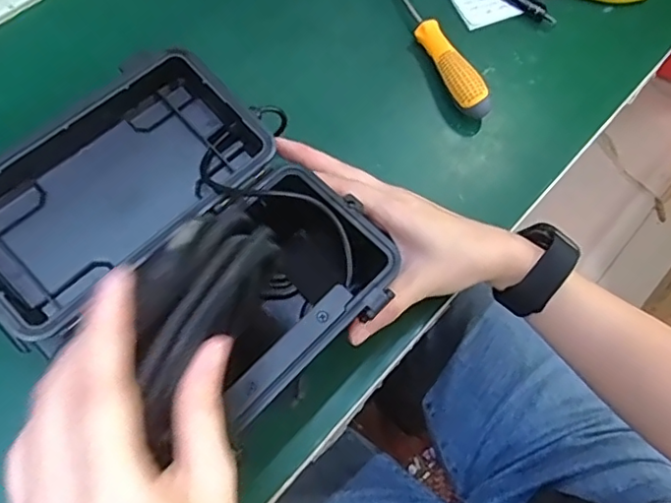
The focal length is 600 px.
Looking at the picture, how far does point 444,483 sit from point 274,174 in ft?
1.33

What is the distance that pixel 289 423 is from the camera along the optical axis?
1.361ft

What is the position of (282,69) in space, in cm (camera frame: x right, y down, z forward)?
(-4.3, -15.2, 49.1)

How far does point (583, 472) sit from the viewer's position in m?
0.50

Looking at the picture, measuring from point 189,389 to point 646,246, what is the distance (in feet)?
3.78

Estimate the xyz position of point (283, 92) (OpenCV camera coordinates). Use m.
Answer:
(-0.041, -0.132, 0.487)

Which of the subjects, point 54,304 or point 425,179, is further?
point 425,179

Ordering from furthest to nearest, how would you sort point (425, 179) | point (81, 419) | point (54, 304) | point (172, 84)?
point (425, 179), point (172, 84), point (54, 304), point (81, 419)

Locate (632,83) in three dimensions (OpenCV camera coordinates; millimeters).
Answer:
(268, -152, 505)

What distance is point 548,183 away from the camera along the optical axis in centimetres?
47.7

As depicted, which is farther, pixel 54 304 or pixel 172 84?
pixel 172 84

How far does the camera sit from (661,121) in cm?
124.2

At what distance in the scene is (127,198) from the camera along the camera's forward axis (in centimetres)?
39.1

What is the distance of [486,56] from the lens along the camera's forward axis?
48.7 centimetres

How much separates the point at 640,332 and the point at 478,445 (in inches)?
8.53

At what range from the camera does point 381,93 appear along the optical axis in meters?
0.48

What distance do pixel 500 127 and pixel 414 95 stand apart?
2.96 inches

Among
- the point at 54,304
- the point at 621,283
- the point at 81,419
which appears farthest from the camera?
the point at 621,283

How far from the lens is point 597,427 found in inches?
20.53

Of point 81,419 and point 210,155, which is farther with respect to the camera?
point 210,155

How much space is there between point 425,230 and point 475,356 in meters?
0.24

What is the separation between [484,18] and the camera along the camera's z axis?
0.50m

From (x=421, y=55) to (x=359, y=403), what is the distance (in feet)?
0.92
